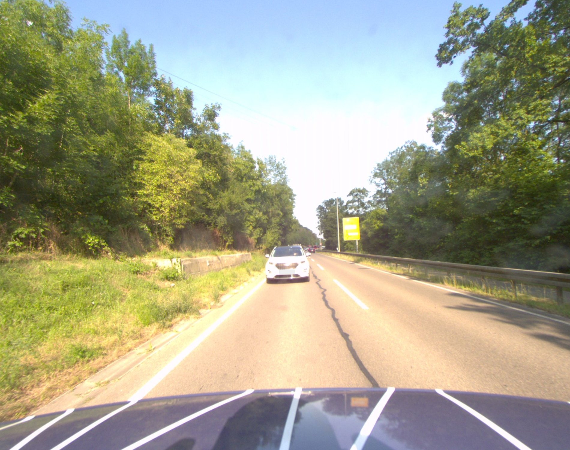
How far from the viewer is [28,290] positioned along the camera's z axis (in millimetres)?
5978

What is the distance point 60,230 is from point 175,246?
6.53 m

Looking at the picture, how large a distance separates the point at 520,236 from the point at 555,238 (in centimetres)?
156

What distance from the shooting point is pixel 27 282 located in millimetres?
6349

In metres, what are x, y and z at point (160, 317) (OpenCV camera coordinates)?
(-2.59, 1.95, 5.70)

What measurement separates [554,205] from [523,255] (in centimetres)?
213

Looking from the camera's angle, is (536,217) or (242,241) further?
(242,241)

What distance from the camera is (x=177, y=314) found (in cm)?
607

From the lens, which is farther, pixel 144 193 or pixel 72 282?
pixel 144 193

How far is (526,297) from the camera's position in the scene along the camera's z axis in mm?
7390

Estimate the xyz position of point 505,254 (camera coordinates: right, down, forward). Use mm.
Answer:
(10236, 1367, 12026)

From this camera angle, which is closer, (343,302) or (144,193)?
(343,302)

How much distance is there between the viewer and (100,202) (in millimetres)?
10620

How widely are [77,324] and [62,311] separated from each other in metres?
0.52

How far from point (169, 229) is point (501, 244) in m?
17.6

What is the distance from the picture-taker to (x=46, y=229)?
9723mm

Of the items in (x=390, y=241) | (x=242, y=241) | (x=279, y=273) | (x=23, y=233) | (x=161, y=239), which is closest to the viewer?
(x=23, y=233)

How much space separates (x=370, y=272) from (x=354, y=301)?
896cm

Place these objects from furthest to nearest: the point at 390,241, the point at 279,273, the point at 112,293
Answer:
the point at 390,241 → the point at 279,273 → the point at 112,293

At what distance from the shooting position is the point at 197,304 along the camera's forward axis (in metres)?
7.92

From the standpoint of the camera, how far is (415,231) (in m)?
22.5

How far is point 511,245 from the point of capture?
1143 centimetres

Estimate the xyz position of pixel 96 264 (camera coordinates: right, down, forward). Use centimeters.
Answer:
(-616, 134, 923)
